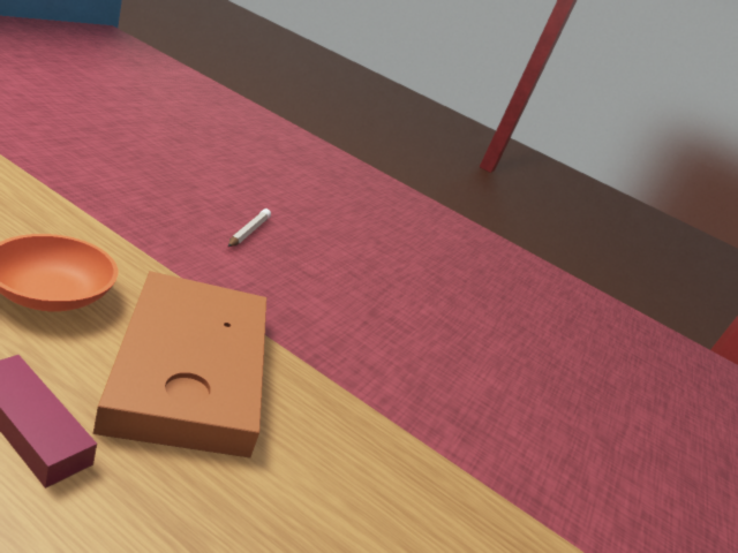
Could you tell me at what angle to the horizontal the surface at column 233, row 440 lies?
90 deg.

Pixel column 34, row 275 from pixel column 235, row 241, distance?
17.5 cm.

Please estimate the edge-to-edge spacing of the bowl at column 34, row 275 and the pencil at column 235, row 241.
12.2 cm.

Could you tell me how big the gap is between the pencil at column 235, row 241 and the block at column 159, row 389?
9.3 cm.

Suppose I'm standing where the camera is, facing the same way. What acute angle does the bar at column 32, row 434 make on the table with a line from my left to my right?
37 deg.

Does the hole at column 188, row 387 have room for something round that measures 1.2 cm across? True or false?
True.

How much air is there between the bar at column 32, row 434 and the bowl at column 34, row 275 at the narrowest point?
4.5 cm.

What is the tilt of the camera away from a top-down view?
63 deg.

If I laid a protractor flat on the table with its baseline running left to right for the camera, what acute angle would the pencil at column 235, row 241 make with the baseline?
77 deg.

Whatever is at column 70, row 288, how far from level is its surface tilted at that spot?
0 deg.

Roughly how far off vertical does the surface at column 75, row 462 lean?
0 deg.

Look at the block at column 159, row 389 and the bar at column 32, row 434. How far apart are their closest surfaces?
1.1 cm.

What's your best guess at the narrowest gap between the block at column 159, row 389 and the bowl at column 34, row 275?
1.8 cm.

